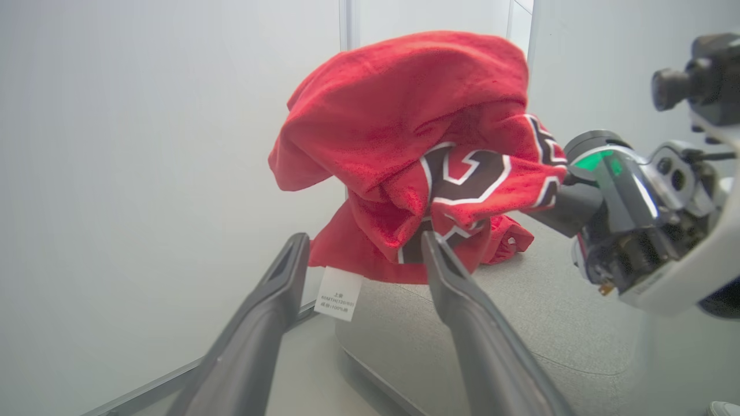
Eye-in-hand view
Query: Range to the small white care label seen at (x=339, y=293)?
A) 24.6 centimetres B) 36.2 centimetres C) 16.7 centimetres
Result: C
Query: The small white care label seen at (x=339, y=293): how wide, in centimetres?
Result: 2.3 centimetres.
